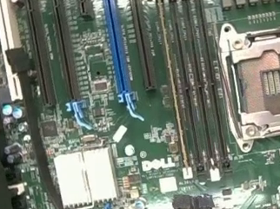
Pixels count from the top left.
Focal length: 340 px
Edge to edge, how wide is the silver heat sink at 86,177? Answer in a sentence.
Side to side, the width of the silver heat sink at 86,177 is about 4.5 centimetres.

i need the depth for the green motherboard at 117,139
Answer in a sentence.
Along the camera's viewing axis, the green motherboard at 117,139 is 27.6 centimetres out.

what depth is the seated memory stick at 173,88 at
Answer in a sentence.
Measured from the camera, the seated memory stick at 173,88 is 26.9 centimetres away.

